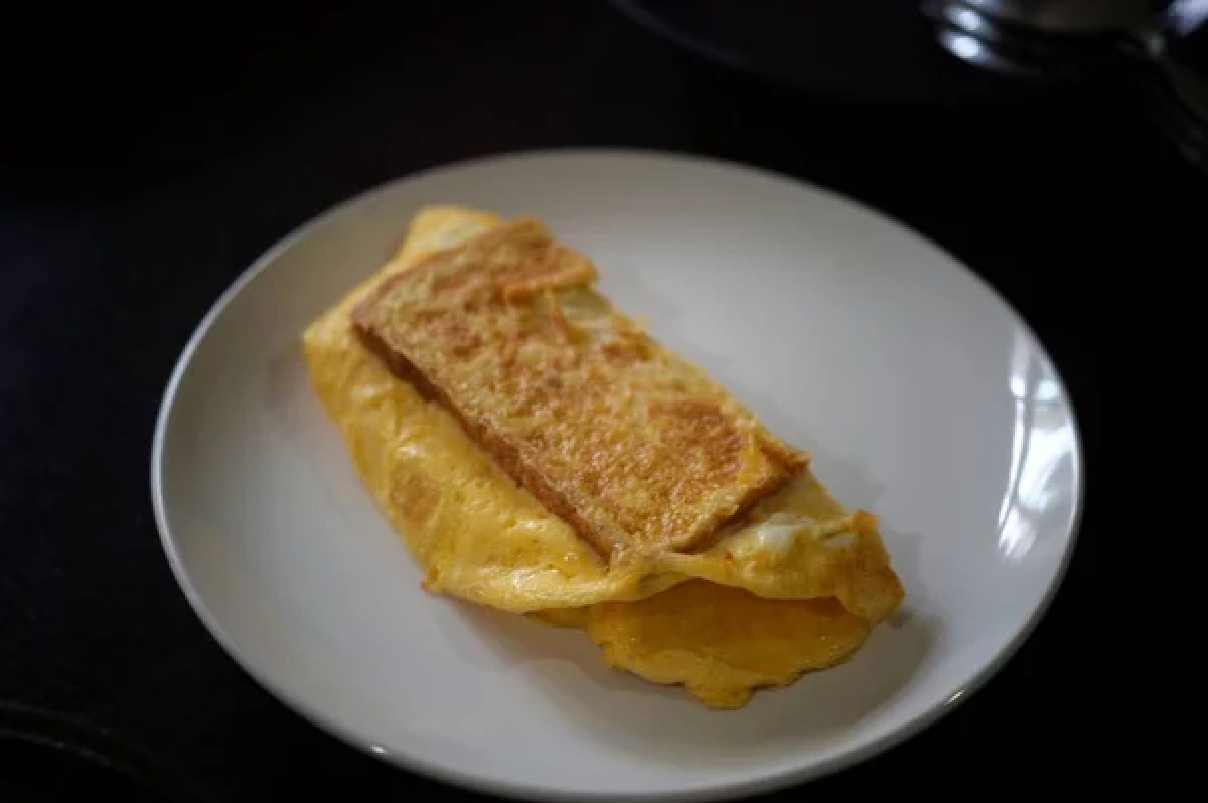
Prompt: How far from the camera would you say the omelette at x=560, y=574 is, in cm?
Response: Approximately 42.0 centimeters.

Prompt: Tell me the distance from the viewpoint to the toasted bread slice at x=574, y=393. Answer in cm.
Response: Its depth is about 45.3 centimeters.

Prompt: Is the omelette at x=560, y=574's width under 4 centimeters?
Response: No

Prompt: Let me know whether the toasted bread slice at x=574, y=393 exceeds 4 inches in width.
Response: No

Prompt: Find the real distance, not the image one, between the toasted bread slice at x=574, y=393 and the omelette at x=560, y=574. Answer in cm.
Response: Around 5.4 centimeters, point to point.

